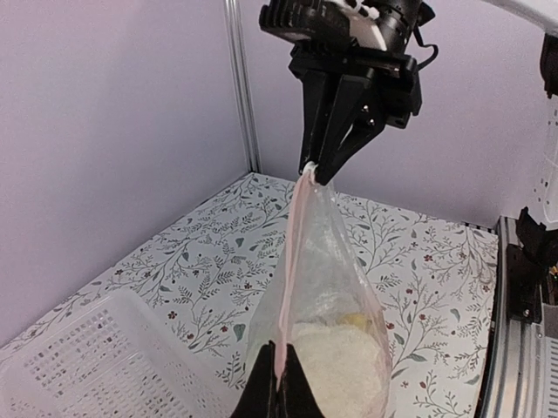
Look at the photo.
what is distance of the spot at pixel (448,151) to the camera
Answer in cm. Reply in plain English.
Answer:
From where the picture was taken, the spot at pixel (448,151) is about 59.4cm away.
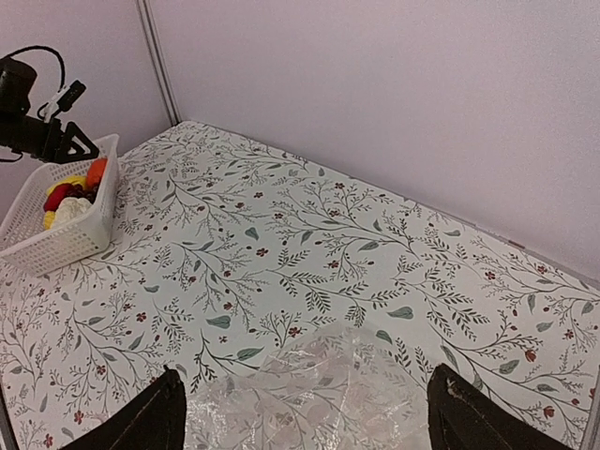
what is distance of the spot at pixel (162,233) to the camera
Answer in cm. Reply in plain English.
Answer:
From where the picture was taken, the spot at pixel (162,233) is about 52.1cm away.
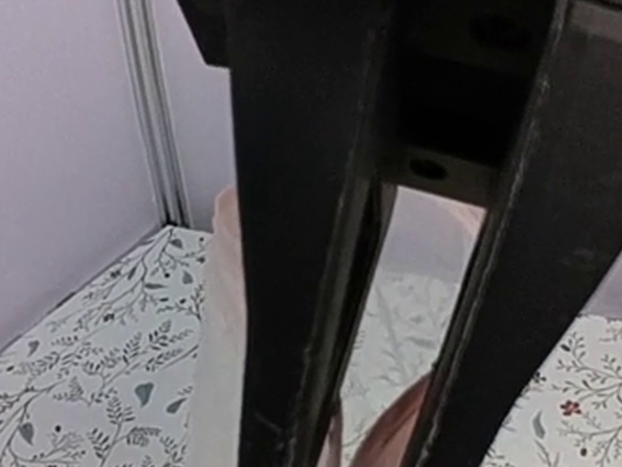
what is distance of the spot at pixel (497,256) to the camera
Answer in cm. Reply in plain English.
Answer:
From where the picture was taken, the spot at pixel (497,256) is about 6.7cm away.
